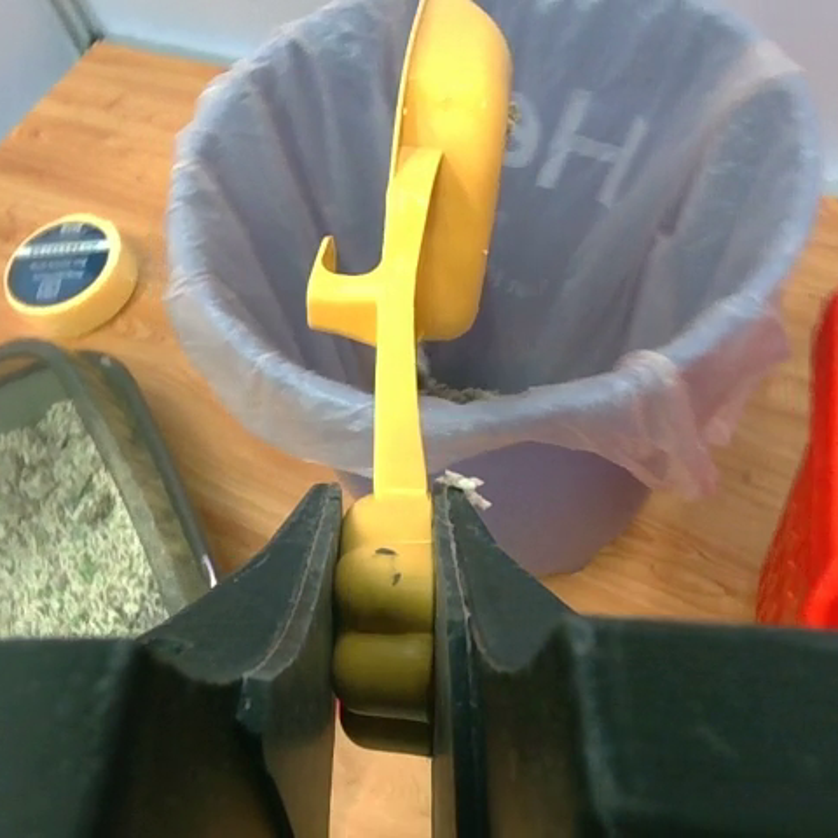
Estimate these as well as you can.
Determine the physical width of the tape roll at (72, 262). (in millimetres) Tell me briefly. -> Something like 103mm.
